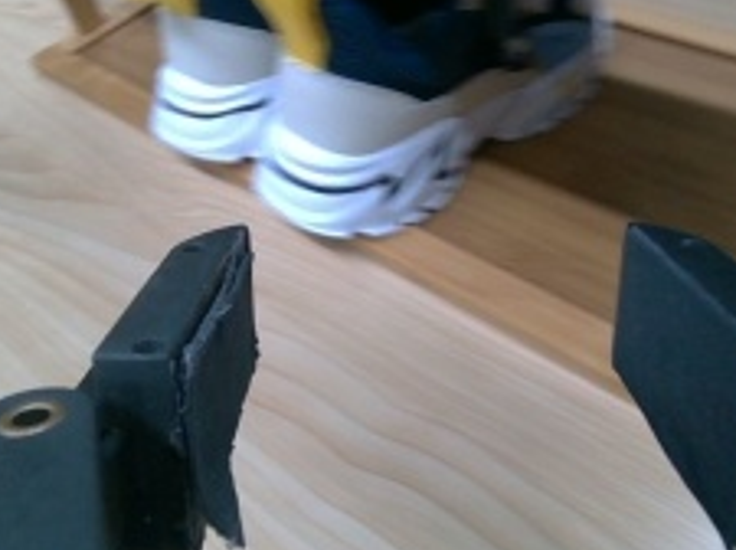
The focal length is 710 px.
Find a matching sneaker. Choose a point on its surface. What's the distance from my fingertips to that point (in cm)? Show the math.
Where the fingertips would meet: pixel (434, 267), depth ≈ 11.2 cm
Matching sneaker: pixel (423, 44), depth ≈ 28.0 cm
Forward = object depth - fingertip depth = 28.0 - 11.2 = 16.8 cm
Right of the fingertips ≈ 0.9 cm
Down from the fingertips ≈ -7.8 cm
Total distance = √(forward² + right² + down²) = √(16.8² + 0.9² + (-7.8)²) = 18.5 cm
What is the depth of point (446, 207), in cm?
32.8
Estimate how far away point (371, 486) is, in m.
0.248
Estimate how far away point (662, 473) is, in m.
0.237
